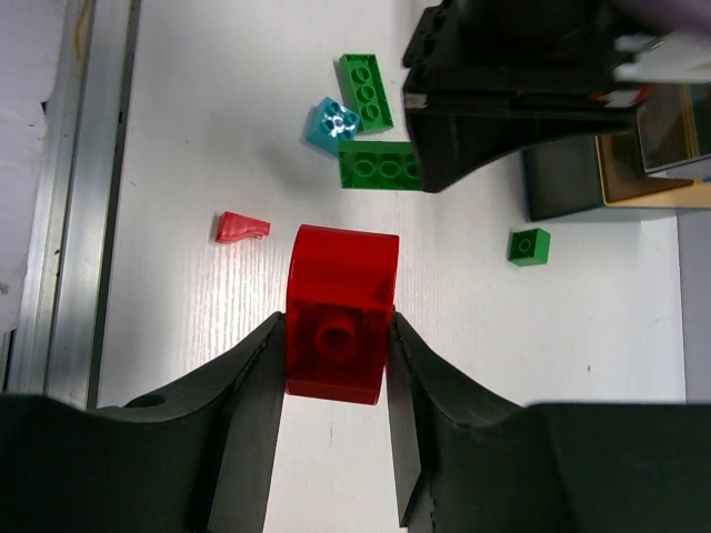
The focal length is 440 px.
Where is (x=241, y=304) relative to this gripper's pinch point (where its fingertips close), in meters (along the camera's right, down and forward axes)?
(-0.074, 0.006, 0.155)

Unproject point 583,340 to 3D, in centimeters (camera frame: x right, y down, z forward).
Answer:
(25.8, 7.6, 49.0)

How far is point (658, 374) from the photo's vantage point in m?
0.561

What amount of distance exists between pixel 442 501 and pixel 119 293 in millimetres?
259

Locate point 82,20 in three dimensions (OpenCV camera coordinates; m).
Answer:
(-0.174, -0.161, 0.274)

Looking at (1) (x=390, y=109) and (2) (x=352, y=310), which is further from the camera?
(1) (x=390, y=109)

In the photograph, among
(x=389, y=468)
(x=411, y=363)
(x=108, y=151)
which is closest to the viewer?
(x=411, y=363)

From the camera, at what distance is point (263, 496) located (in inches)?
4.30

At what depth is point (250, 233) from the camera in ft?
0.984

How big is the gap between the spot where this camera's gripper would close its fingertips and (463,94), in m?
0.113

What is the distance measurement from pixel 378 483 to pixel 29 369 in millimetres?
253

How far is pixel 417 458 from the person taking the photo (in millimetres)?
78

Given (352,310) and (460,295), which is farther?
(460,295)

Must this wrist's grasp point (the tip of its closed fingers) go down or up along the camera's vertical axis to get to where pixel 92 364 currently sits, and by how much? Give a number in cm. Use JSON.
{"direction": "down", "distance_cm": 3.9}

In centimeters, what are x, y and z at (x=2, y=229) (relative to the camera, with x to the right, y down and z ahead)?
(-19.5, -2.4, 23.8)

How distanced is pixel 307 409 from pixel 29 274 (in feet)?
0.643

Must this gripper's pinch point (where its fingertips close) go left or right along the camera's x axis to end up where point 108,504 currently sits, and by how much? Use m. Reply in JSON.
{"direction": "left", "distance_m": 0.020}

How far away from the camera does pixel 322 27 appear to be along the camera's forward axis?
1.168ft

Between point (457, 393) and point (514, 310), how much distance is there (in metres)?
0.386

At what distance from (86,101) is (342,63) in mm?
190

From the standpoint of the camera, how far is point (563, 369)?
0.468 metres

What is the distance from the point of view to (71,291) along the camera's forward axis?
25.8cm

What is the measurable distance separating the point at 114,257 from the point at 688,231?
0.708 metres

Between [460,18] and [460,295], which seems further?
[460,295]

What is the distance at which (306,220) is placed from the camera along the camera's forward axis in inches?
13.14

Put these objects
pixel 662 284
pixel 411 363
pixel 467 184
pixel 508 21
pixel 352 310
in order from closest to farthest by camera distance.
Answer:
pixel 411 363 → pixel 352 310 → pixel 508 21 → pixel 467 184 → pixel 662 284

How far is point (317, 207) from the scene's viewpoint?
33.9 cm
